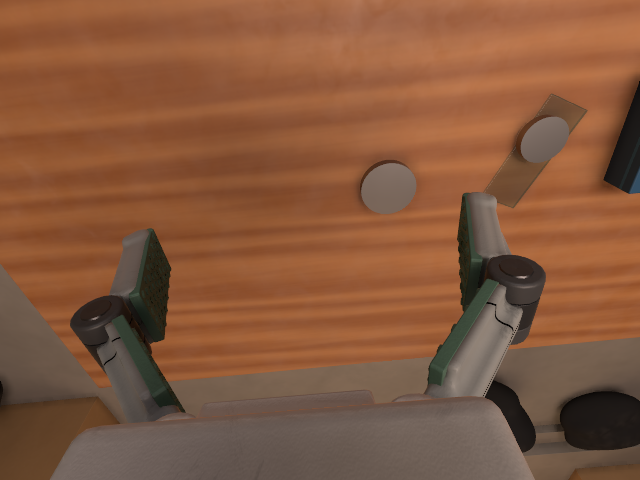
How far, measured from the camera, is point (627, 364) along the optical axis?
1945 mm

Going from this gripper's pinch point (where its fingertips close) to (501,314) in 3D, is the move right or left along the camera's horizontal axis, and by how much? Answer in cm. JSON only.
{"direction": "right", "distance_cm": 5.7}

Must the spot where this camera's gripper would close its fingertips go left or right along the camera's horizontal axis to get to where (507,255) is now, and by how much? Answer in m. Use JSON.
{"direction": "right", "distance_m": 0.065}

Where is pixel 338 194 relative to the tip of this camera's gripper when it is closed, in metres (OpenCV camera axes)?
(0.031, -0.058, 0.298)

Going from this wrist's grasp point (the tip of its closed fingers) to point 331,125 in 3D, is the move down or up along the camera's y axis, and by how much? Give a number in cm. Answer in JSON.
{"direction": "up", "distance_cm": 13.5}

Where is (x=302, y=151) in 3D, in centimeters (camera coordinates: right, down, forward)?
(-2.2, -11.1, 42.2)

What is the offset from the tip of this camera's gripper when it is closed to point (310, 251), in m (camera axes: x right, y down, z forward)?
(-0.009, 0.021, 0.348)

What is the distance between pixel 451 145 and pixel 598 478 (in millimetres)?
3137

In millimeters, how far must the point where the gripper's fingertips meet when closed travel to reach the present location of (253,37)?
294

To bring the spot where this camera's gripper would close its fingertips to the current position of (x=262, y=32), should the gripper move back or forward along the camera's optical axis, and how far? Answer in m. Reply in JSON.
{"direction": "forward", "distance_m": 0.194}

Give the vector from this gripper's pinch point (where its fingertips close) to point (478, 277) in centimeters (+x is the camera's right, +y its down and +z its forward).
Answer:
(5.8, 1.6, -4.7)

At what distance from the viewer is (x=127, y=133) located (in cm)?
40.5

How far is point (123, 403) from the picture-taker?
8.8 centimetres

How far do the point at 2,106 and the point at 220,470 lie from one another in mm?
517

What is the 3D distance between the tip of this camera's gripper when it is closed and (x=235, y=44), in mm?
297

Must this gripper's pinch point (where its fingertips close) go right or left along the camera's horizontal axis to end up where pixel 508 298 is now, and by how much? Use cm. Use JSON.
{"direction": "right", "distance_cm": 6.1}

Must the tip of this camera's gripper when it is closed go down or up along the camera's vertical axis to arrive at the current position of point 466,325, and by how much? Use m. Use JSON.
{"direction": "down", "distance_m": 0.026}

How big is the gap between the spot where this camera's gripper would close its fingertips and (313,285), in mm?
392

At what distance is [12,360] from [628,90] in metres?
2.574

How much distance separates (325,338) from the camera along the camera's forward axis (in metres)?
0.612
